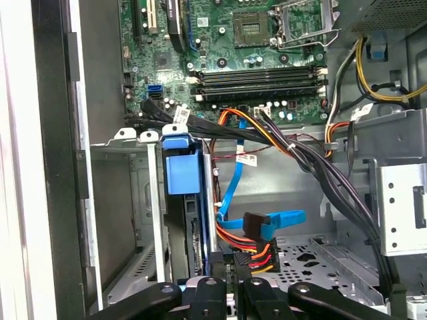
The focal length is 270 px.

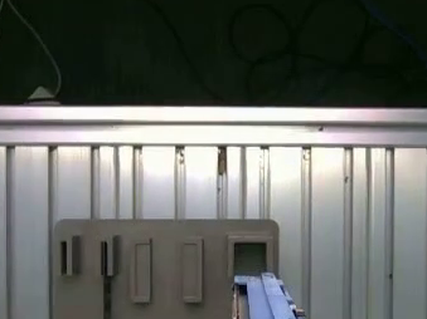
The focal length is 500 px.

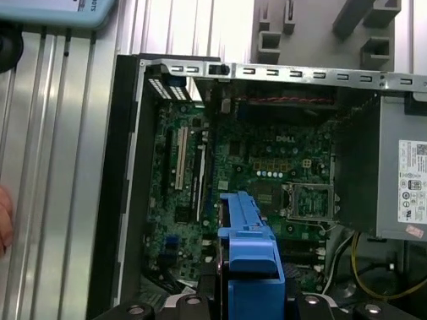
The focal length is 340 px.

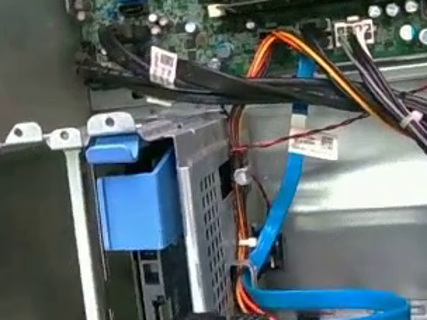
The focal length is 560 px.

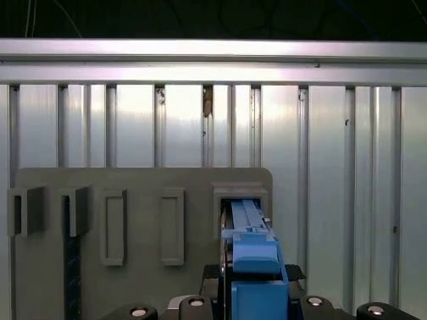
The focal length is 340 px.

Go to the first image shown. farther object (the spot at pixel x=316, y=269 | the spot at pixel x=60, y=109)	the spot at pixel x=316, y=269
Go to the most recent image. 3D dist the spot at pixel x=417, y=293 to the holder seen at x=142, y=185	9.9 inches
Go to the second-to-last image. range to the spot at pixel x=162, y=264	7.8 inches
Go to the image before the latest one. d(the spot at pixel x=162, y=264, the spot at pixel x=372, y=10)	6.9 inches
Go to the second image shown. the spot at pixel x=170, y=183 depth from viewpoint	18.8 inches
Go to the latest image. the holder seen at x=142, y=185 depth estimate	10.8 inches
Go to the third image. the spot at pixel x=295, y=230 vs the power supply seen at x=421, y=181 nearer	the power supply seen at x=421, y=181
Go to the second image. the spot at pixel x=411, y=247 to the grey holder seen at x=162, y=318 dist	9.7 inches
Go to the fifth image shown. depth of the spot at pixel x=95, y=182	10.8 inches
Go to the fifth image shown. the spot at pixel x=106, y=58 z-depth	11.0 inches
